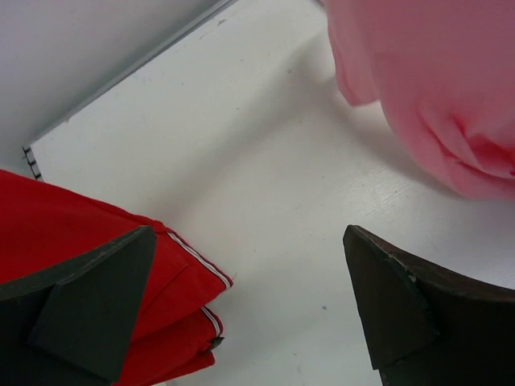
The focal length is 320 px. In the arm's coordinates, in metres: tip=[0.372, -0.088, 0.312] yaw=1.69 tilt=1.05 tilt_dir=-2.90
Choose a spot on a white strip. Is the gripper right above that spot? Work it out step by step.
White strip: at (178, 240)
Where the gripper would land: (303, 241)
Gap right in the picture ≈ -0.173 m
Gap up in the picture ≈ 0.002 m
Picture right, in the arm's axes = (cos(yaw), sin(yaw)) = (cos(1.69), sin(1.69)) = (-0.119, 0.993)
Picture up, in the arm's axes = (-sin(yaw), cos(yaw)) = (-0.993, -0.119)
Move = gap right · picture right + gap up · picture up = -0.173 · (-0.119, 0.993) + 0.002 · (-0.993, -0.119) = (0.019, -0.172) m
Target = tip + move = (0.372, -0.088) + (0.019, -0.172) = (0.391, -0.260) m
Distance to move = √(0.019² + (-0.172)²) = 0.173 m
Lined up (within 0.02 m)? 0.173 ≥ 0.02, so no
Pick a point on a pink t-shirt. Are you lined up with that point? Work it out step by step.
Pink t-shirt: at (424, 92)
Where the gripper would land: (303, 241)
Gap right in the picture ≈ 0.135 m
Gap up in the picture ≈ 0.141 m
Picture right, in the arm's axes = (cos(yaw), sin(yaw)) = (cos(1.69), sin(1.69)) = (-0.119, 0.993)
Picture up, in the arm's axes = (-sin(yaw), cos(yaw)) = (-0.993, -0.119)
Move = gap right · picture right + gap up · picture up = 0.135 · (-0.119, 0.993) + 0.141 · (-0.993, -0.119) = (-0.156, 0.117) m
Target = tip + move = (0.372, -0.088) + (-0.156, 0.117) = (0.216, 0.029) m
Distance to move = √((-0.156)² + 0.117²) = 0.195 m
Lined up (within 0.02 m)? 0.195 ≥ 0.02, so no
